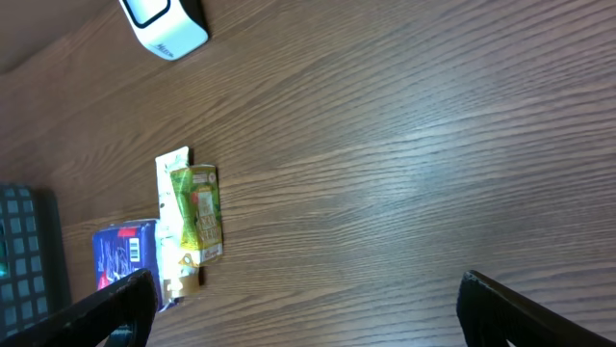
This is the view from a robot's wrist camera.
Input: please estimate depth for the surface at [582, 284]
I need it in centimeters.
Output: ~28.7 centimeters
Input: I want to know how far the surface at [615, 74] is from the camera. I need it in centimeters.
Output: ~28.1 centimeters
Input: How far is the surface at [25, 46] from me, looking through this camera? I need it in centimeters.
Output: ~65.4 centimeters
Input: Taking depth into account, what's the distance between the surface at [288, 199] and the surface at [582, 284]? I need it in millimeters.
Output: ~314 millimeters
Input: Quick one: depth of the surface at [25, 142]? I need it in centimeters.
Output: ~67.5 centimeters
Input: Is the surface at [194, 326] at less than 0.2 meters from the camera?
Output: No
